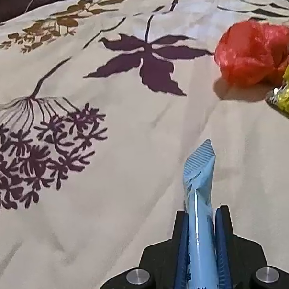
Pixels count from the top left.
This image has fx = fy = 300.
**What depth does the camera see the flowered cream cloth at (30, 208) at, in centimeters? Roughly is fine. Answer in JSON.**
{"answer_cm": 17}

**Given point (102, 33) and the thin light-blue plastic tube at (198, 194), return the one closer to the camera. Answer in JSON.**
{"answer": "thin light-blue plastic tube at (198, 194)"}

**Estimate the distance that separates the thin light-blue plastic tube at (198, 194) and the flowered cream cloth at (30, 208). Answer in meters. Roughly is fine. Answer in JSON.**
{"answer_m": 0.11}

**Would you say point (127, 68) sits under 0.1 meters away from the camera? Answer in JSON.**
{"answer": false}

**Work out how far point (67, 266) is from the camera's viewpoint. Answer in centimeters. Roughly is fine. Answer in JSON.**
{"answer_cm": 14}

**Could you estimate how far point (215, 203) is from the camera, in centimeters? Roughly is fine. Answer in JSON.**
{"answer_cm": 16}

